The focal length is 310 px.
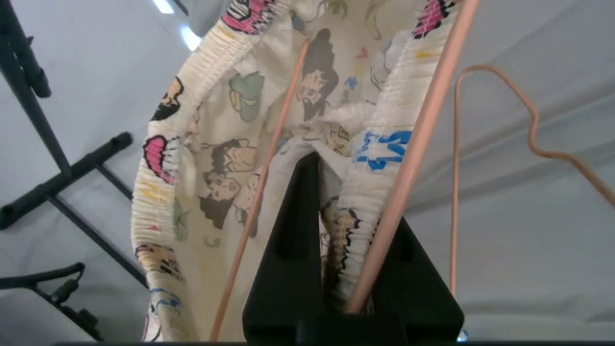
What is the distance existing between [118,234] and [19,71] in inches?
22.12

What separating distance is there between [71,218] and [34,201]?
9.6 cm

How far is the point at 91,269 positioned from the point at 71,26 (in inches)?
31.07

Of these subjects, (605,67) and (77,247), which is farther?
(77,247)

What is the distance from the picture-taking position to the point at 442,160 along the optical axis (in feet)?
3.027

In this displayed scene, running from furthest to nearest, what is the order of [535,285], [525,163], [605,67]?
[535,285] → [525,163] → [605,67]

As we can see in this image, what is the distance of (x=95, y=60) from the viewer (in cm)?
101.8

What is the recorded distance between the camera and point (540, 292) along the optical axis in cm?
95.2

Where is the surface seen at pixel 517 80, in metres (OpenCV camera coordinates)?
(0.486, -0.210, 0.701)

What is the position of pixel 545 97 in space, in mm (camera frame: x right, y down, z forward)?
(532, -165, 677)

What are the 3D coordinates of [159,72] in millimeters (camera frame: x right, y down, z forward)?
(-516, -356, 1103)

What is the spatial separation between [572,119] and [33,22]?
150.4 cm

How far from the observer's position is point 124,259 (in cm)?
89.3

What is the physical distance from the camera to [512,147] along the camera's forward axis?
762 millimetres

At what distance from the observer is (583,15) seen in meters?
0.572

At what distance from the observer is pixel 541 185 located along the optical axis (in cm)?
73.6

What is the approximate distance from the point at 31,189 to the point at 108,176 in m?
0.184

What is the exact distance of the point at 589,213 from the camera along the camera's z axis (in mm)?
709

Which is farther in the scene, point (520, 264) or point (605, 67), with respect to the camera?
point (520, 264)

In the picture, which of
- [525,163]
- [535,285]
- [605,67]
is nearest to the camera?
[605,67]

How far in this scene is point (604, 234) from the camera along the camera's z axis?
0.728m

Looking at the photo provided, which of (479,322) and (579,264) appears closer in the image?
(579,264)

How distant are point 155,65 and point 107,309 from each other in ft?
2.628
